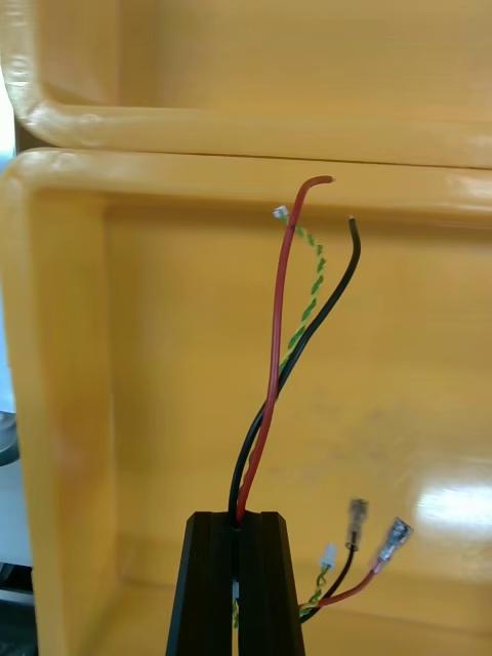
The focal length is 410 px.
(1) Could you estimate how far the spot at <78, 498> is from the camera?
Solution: The camera is 0.228 m from the spot at <78, 498>.
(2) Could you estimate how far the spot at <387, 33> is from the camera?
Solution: The camera is 0.189 m from the spot at <387, 33>.
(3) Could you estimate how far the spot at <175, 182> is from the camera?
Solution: The camera is 0.154 m from the spot at <175, 182>.
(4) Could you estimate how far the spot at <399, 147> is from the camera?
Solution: The camera is 0.145 m from the spot at <399, 147>.
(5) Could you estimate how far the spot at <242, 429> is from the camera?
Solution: The camera is 0.252 m from the spot at <242, 429>.
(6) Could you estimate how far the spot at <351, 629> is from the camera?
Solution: The camera is 0.276 m from the spot at <351, 629>.
